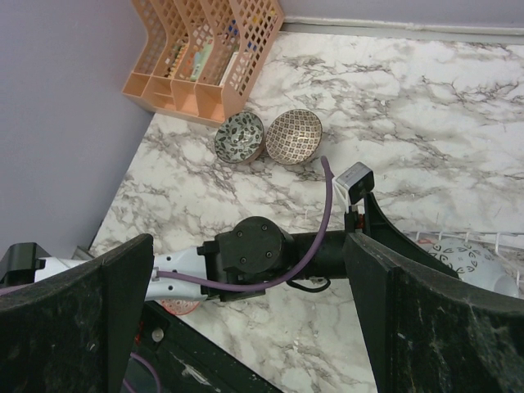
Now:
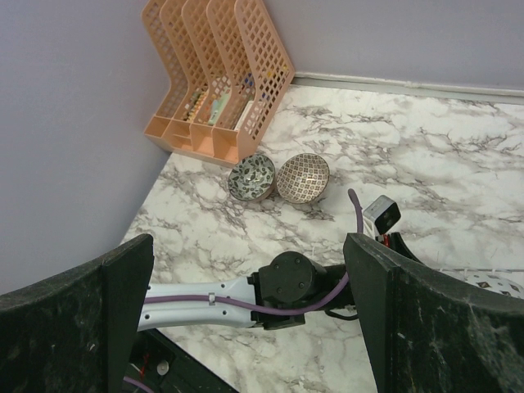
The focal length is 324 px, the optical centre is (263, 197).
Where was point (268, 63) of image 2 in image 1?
[253, 7]
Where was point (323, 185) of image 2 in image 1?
[316, 144]
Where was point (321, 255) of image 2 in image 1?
[314, 218]
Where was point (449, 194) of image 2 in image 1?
[452, 150]
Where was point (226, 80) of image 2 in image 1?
[208, 29]
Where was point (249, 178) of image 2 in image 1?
[237, 138]
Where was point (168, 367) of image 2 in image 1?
[163, 334]
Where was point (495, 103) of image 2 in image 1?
[508, 45]
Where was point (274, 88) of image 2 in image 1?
[261, 37]
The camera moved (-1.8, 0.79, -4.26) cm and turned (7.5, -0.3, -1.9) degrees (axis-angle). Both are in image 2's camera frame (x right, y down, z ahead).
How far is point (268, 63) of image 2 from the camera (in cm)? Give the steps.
In image 1: (253, 7)
Lens distortion: small
Corrected for the turn = (253, 7) rotated by (-7.5, 0.3, 1.9) degrees = (261, 60)
Parallax in x = 261 − 268 = -7 px, too small to triangulate
Depth ≈ 78.3 cm
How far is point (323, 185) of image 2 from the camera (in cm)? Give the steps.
In image 1: (316, 144)
Lens distortion: small
Corrected for the turn = (316, 144) rotated by (-7.5, 0.3, 1.9) degrees = (318, 189)
Parallax in x = 318 − 323 = -5 px, too small to triangulate
Depth ≈ 66.8 cm
